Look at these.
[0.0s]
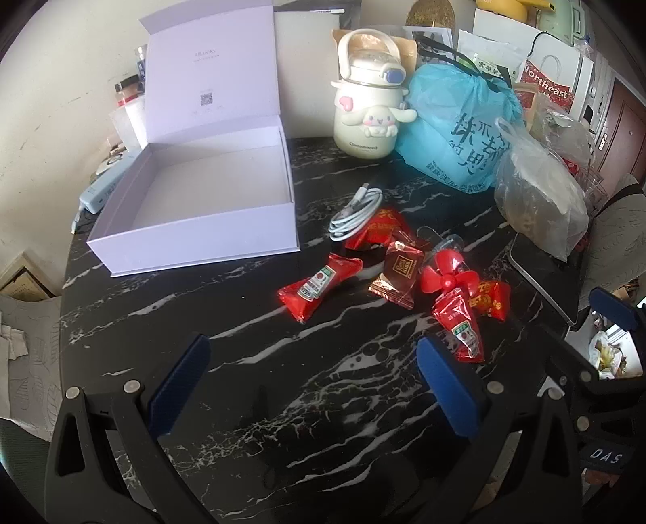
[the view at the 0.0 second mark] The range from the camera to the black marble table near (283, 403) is 6.2 in.
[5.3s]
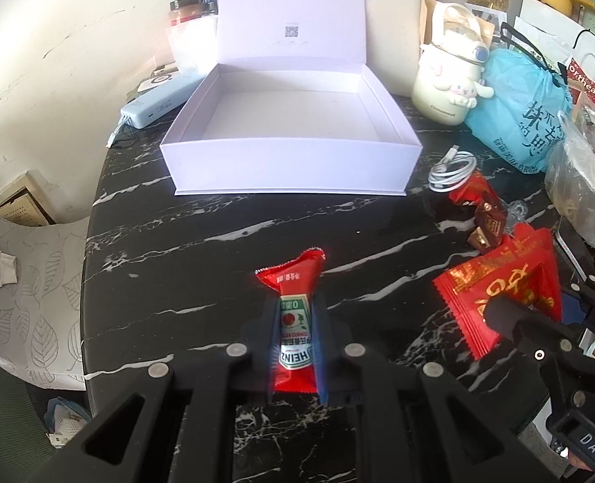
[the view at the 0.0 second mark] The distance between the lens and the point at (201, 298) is 8.2 in.
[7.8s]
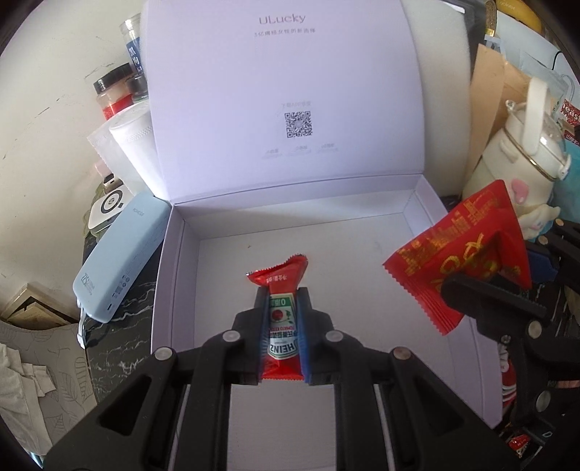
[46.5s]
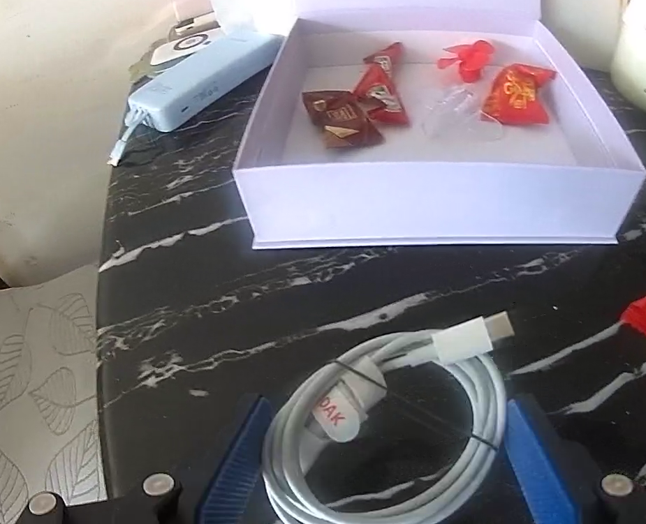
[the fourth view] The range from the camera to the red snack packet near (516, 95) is 11.4 in.
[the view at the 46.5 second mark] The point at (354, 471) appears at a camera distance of 6.8 in.
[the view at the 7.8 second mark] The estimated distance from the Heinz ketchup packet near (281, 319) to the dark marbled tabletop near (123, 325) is 7.2 in.
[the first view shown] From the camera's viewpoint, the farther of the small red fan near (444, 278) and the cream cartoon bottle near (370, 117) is the cream cartoon bottle.
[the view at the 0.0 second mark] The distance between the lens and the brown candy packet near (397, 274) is 8.3 in.
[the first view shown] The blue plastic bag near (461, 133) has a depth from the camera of 9.2 in.
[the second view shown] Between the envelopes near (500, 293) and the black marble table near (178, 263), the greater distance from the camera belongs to the black marble table.
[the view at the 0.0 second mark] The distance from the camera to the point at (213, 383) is 6.4 in.
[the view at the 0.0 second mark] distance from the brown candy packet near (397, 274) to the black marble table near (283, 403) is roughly 5.6 in
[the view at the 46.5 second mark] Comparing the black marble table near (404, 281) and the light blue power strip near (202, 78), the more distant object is the light blue power strip.
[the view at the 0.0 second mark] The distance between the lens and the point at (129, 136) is 13.2 in.
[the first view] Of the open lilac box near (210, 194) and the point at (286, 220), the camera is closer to the point at (286, 220).
